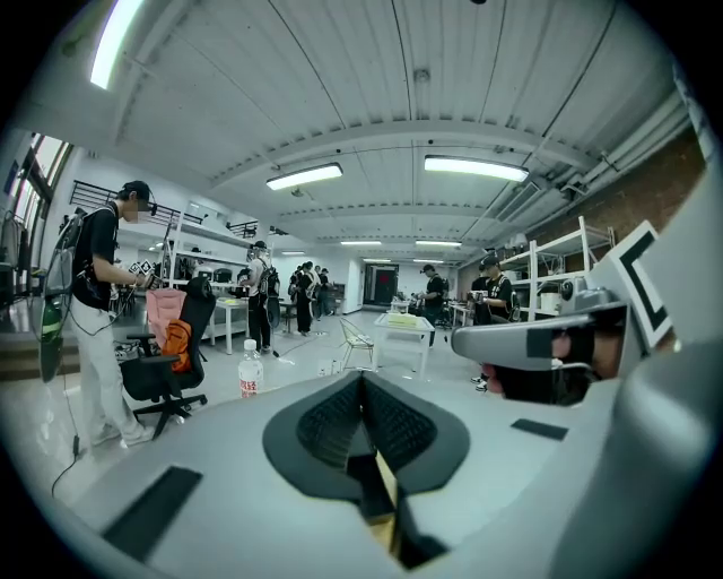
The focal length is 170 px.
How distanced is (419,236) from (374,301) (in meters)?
2.498

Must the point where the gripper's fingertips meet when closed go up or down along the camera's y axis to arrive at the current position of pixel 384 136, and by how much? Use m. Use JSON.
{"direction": "up", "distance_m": 1.664}

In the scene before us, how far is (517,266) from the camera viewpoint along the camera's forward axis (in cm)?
267.7

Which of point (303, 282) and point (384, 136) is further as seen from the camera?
point (303, 282)

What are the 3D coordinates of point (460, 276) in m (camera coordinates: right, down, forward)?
(3.148, -0.391, 4.977)

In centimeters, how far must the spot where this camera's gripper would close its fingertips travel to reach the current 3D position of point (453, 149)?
263.0

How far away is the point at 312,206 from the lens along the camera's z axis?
141.14 inches

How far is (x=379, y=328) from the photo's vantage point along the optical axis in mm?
1703

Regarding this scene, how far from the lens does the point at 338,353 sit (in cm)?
283.2

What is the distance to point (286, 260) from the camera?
5.360 meters

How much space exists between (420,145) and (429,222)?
8.018 feet

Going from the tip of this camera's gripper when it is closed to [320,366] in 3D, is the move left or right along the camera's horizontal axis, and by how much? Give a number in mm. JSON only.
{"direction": "left", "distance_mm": 151}

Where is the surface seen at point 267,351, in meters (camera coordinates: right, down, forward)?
(-1.490, 0.987, 2.404)

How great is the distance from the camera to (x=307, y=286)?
3.696 m

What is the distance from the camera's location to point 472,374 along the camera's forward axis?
2.123 metres

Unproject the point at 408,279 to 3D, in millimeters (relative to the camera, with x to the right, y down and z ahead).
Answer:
(1485, -281, 5278)

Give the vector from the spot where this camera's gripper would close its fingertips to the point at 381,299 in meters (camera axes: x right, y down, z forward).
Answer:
(0.634, 0.284, 5.382)

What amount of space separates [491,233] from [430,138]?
390.1cm

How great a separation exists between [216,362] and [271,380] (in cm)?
87.4

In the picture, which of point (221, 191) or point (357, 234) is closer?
point (221, 191)

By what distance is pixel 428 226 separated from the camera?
4.197m

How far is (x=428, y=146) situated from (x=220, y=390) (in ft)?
11.706

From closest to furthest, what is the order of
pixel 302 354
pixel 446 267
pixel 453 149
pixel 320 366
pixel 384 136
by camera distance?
pixel 320 366, pixel 384 136, pixel 453 149, pixel 302 354, pixel 446 267

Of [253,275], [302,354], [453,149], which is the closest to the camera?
[453,149]

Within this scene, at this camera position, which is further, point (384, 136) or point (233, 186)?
point (233, 186)

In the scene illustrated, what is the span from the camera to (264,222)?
3756 millimetres

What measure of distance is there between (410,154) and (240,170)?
256.3 cm
